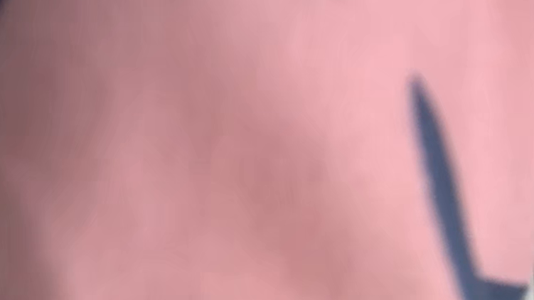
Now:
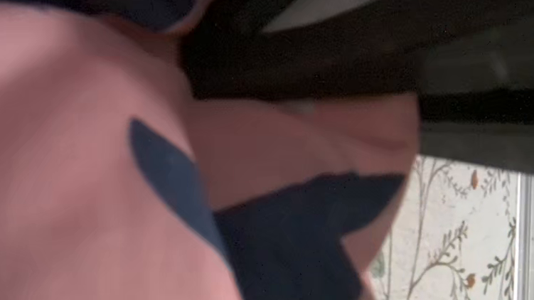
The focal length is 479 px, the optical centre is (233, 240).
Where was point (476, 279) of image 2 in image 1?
out of view
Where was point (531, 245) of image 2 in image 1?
out of view
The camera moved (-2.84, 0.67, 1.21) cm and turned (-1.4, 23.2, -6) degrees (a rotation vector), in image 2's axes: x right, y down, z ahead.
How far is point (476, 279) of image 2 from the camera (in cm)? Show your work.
Match in image 1: out of view, so can't triangulate
Depth by eye ≈ 21.7 cm
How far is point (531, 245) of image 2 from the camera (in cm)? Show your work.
Match in image 1: out of view, so can't triangulate
Depth by eye ≈ 26.5 cm
